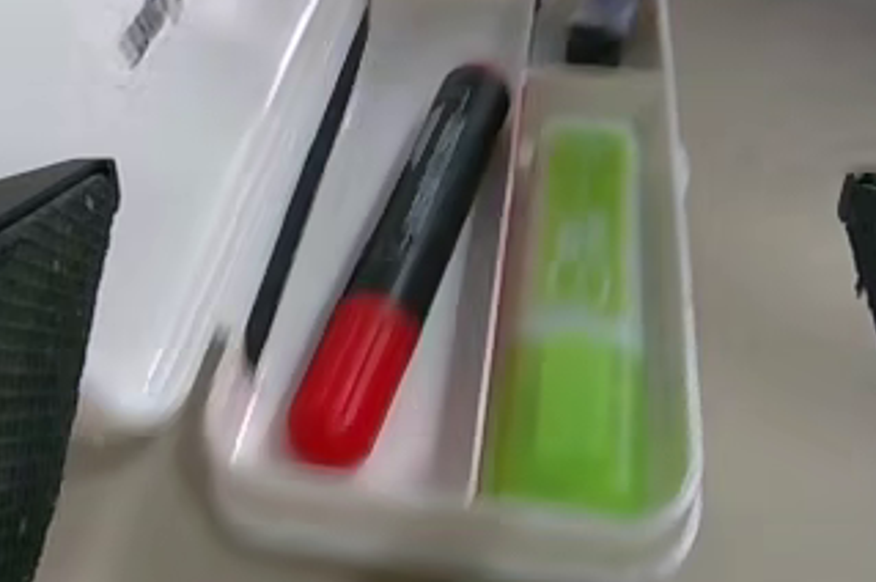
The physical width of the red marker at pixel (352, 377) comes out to 0.017 m.
